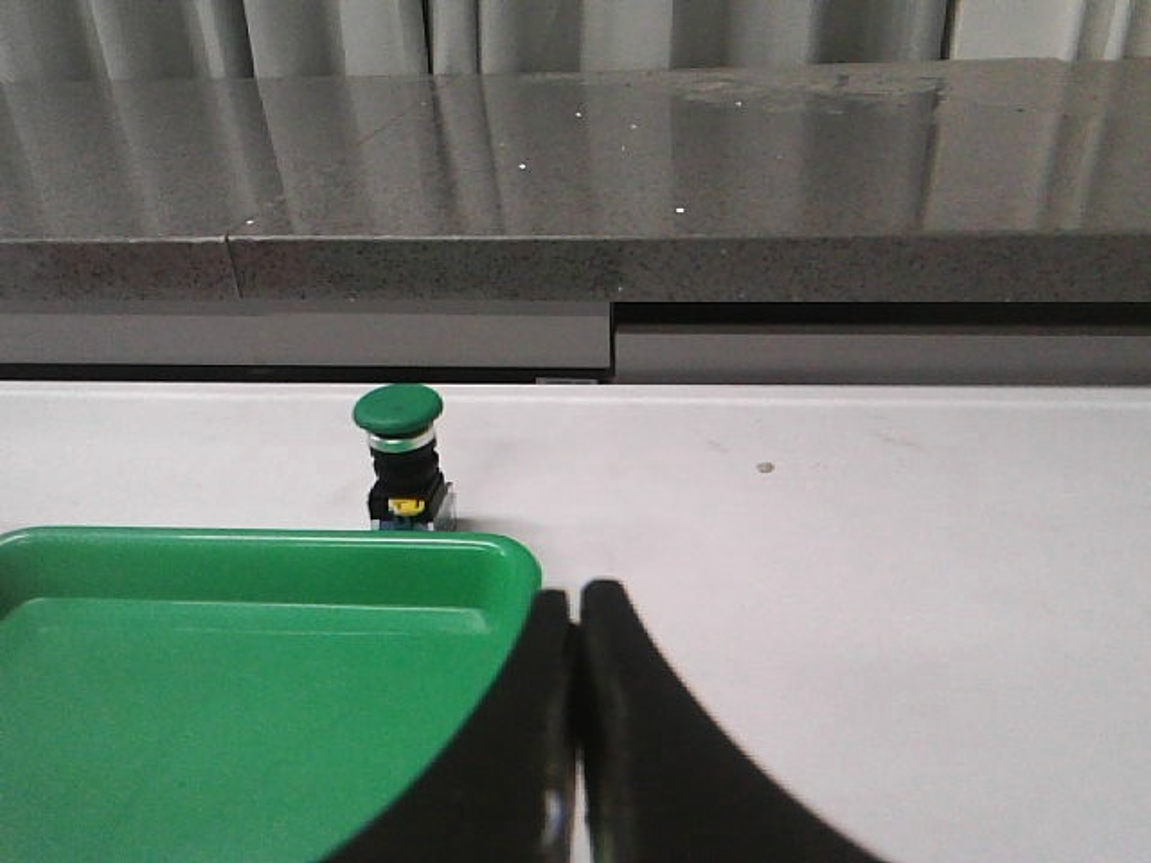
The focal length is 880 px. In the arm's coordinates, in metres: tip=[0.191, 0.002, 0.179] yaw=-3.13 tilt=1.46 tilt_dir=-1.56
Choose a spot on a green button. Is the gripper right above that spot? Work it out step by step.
Green button: pixel (401, 409)
Spot straight below the gripper: below the picture
Offset right in the picture: about -0.079 m
Offset up in the picture: about 0.246 m
Picture right, in the arm's axes = (cos(yaw), sin(yaw)) = (cos(-3.13), sin(-3.13)) = (-1.000, -0.012)
Picture up, in the arm's axes = (-sin(yaw), cos(yaw)) = (0.012, -1.000)
Move = offset right * picture right + offset up * picture up = -0.079 * (-1.000, -0.012) + 0.246 * (0.012, -1.000) = (0.082, -0.245) m
New position = tip + move = (0.191, 0.002) + (0.082, -0.245) = (0.273, -0.243) m
Distance to move = sqrt(0.082^2 + (-0.245)^2) = 0.258 m
Lined up (within 0.02 m)? 0.258 >= 0.02, so no
